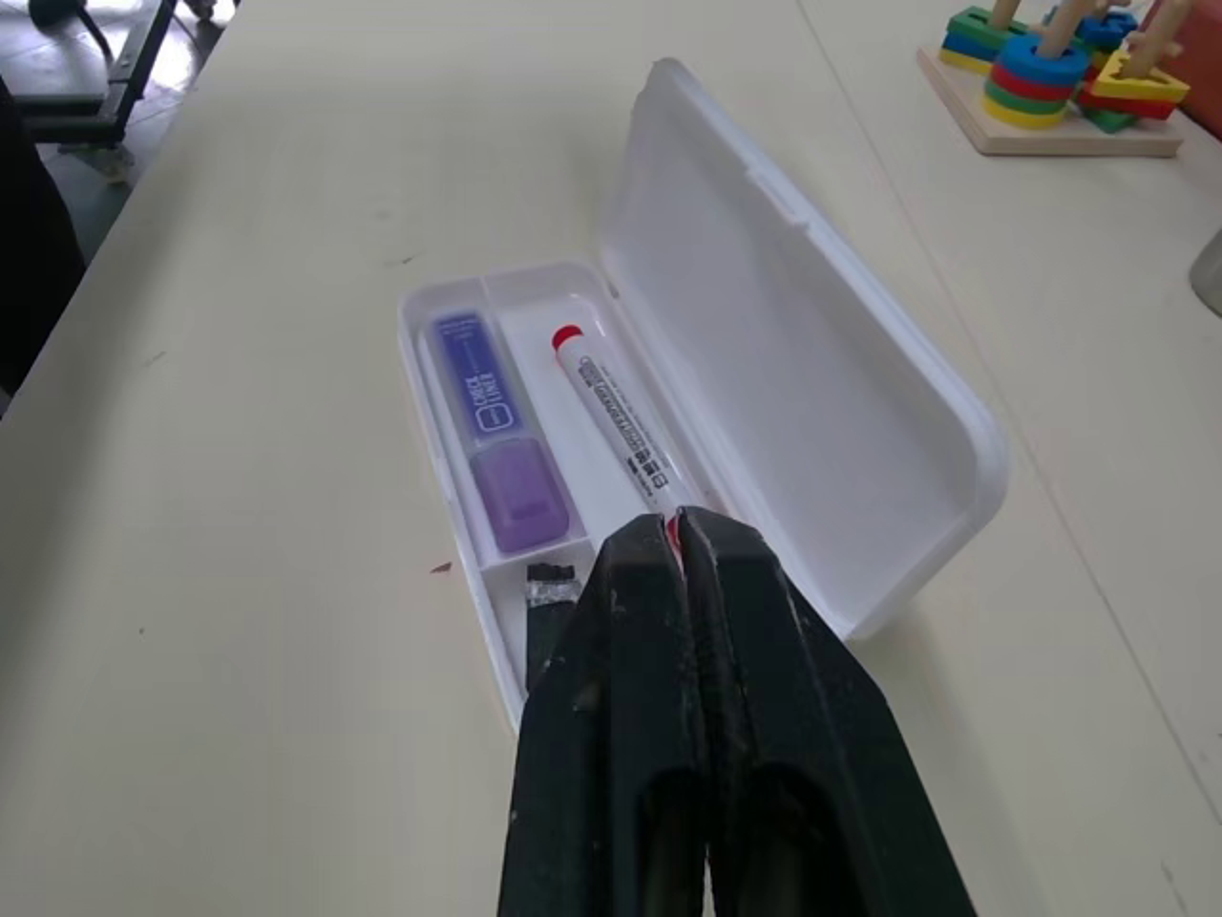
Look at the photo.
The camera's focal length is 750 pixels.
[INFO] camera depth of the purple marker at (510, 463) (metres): 0.274
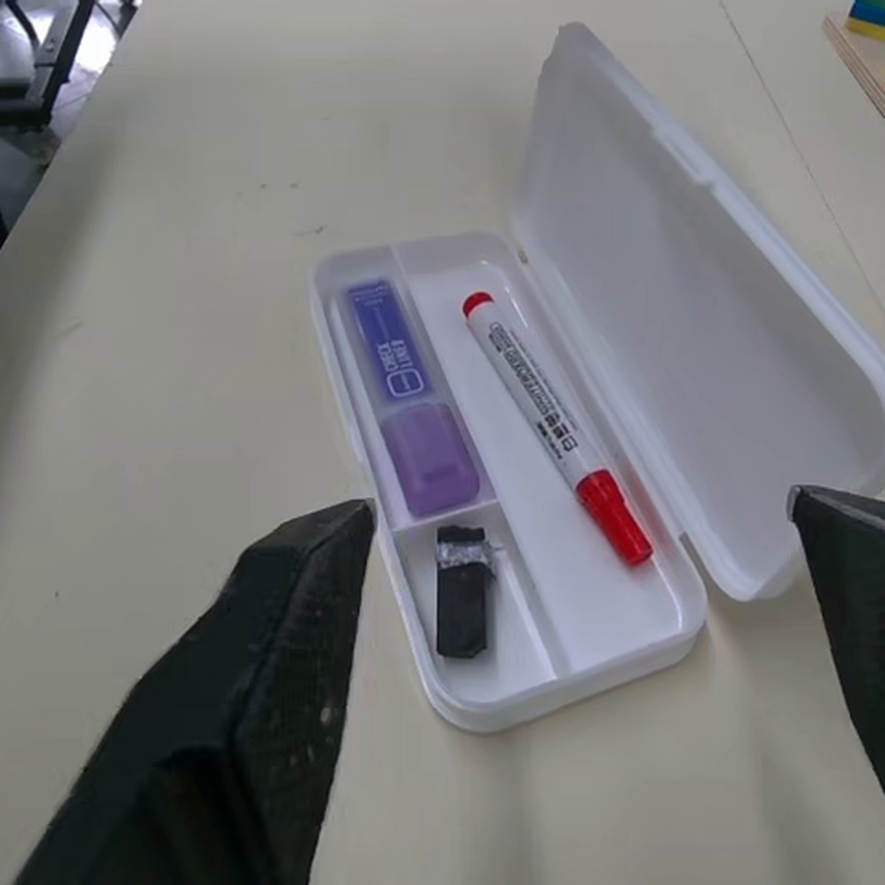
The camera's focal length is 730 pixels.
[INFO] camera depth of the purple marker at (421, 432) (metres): 0.260
